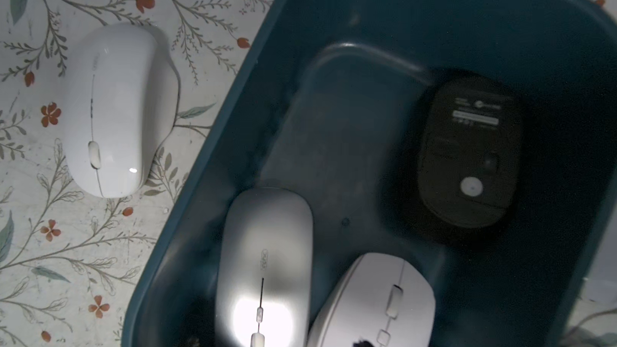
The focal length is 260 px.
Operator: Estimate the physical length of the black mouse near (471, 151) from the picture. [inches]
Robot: 3.5 in
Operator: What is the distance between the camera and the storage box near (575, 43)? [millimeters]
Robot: 116 mm
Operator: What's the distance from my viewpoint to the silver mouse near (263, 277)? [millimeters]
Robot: 148 mm
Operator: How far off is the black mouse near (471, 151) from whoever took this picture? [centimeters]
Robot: 13.9 cm
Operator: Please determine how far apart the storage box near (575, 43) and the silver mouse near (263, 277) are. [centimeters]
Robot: 18.2 cm
